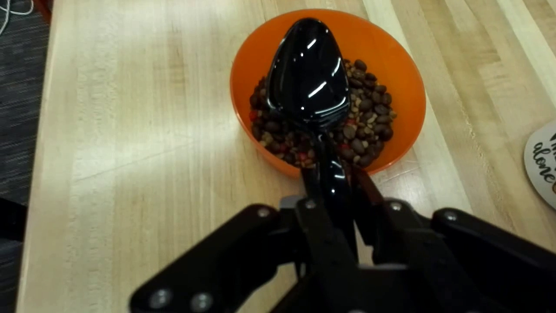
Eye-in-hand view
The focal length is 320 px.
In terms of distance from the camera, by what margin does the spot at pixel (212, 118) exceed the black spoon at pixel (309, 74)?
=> ~47 mm
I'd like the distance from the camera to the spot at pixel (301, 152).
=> ~202 mm
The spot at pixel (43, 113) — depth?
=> ~223 mm
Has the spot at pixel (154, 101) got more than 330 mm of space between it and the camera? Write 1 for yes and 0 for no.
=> 0
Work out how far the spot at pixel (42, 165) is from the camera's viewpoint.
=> ~209 mm
